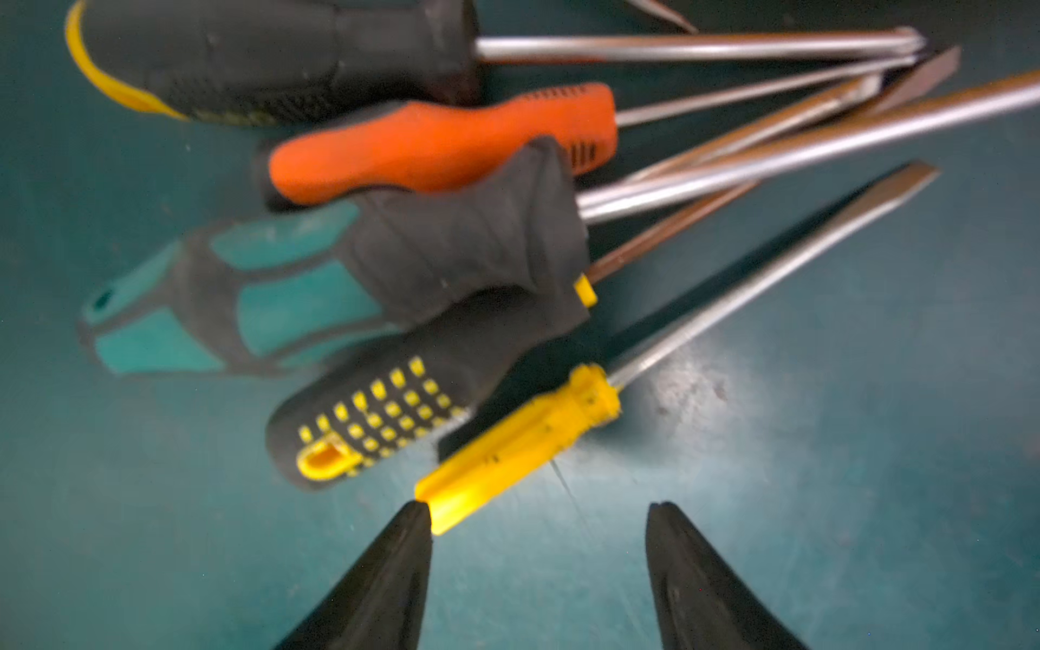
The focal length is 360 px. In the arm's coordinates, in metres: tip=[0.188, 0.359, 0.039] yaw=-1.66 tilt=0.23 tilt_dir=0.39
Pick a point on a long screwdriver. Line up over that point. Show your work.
Long screwdriver: pixel (543, 427)
Where the gripper would land: (535, 449)
Gap right in the image ~ 0.003 m
Gap up in the image ~ 0.021 m
Image right, in the arm's axes = (cos(yaw), sin(yaw)) = (cos(-1.66), sin(-1.66)) = (-0.089, -0.996)
Image up, in the arm's axes = (-sin(yaw), cos(yaw)) = (0.996, -0.089)
Move = gap right * image right + gap up * image up = 0.003 * (-0.089, -0.996) + 0.021 * (0.996, -0.089) = (0.021, -0.005) m
Goal = tip + move = (0.188, 0.359) + (0.021, -0.005) = (0.209, 0.354) m
Length of the move = sqrt(0.021**2 + (-0.005)**2) = 0.022 m
Lined up before moving (within 0.02 m)? 0.022 >= 0.02, so no
